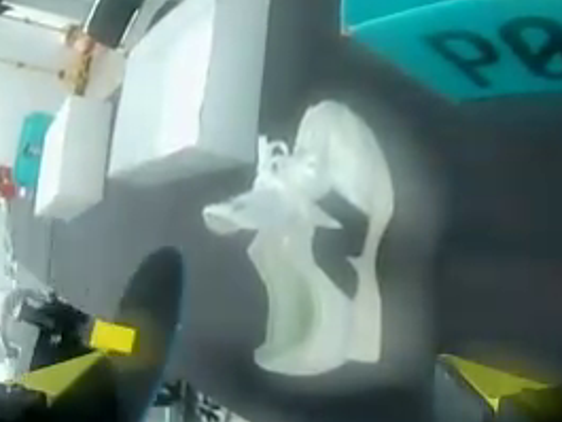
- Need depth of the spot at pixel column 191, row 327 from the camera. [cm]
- I'd estimate 73.0 centimeters.
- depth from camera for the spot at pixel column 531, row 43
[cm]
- About 25.6 centimeters from the camera.
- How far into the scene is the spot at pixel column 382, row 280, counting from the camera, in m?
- About 0.449 meters from the camera.
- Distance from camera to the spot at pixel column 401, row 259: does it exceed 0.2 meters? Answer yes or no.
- Yes.
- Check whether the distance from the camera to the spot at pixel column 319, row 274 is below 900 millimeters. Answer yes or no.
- Yes.
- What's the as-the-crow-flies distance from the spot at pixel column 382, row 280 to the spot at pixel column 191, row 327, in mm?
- It's about 400 millimeters.
